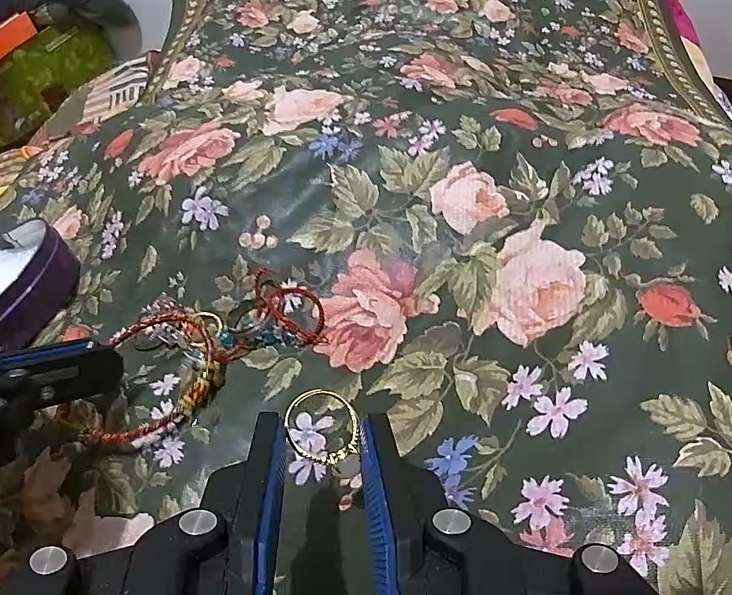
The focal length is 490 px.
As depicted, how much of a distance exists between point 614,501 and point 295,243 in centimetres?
17.2

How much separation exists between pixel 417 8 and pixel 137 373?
1.798 feet

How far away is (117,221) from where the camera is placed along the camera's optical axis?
0.26 meters

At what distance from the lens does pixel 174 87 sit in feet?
1.71

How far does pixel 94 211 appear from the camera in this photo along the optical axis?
0.28 m

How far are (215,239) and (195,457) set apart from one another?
107 mm

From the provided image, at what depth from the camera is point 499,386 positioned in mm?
137

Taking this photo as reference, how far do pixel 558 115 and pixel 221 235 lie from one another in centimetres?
20.1

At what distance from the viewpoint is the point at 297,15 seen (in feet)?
1.93

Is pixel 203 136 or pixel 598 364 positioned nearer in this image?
pixel 598 364

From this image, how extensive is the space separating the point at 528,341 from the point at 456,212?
80 millimetres

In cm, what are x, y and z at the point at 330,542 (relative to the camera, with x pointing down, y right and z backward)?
(7.1, -0.9, -12.8)

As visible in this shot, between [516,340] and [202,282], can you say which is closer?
[516,340]

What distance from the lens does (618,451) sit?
0.10m

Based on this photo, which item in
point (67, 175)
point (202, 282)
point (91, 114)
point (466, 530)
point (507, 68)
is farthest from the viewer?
point (91, 114)

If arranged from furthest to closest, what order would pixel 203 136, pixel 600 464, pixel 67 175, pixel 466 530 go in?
pixel 67 175 > pixel 203 136 > pixel 600 464 > pixel 466 530

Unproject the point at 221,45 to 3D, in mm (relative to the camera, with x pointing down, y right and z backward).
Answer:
(-328, -178, -549)

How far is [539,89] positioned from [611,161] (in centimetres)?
30.5

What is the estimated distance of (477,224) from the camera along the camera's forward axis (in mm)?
200

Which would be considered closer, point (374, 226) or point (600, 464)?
point (600, 464)

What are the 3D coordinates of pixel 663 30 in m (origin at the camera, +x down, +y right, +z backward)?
(-0.370, 0.425, -0.511)

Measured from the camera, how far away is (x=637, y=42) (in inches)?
19.96

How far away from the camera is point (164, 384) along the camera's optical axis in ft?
0.63
